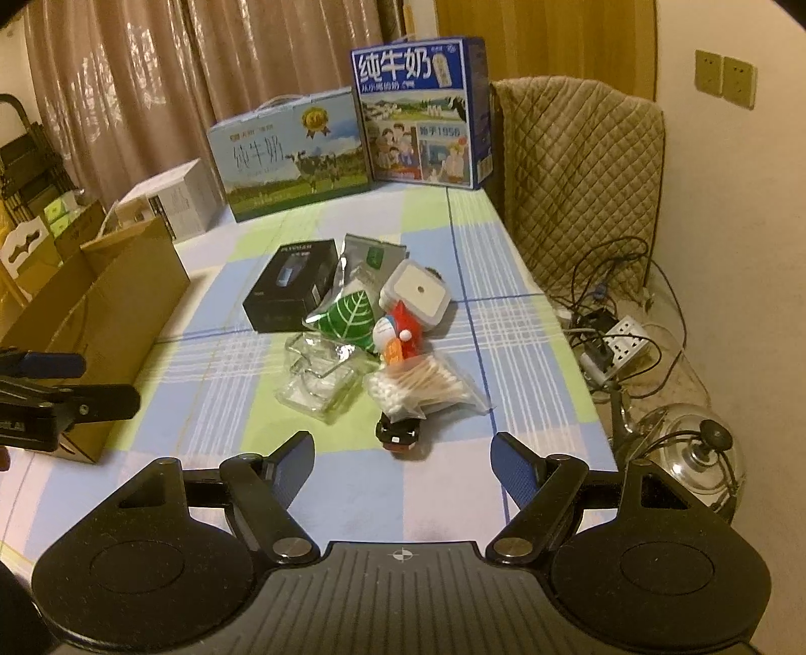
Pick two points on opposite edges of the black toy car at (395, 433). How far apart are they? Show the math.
Real size: about 3.5 cm
Endpoints: (374, 429), (419, 438)
Size in the image = sqrt((419 - 374)^2 + (438 - 429)^2) = 46 px
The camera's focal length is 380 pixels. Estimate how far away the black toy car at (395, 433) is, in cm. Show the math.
Depth = focal length * real size / size in the image = 380 * 3.5 / 46 = 28.9 cm
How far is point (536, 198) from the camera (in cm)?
69.9
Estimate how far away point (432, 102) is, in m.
0.530
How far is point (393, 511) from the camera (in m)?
0.258
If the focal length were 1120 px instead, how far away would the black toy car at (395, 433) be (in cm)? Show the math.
Depth = focal length * real size / size in the image = 1120 * 3.5 / 46 = 85.2 cm
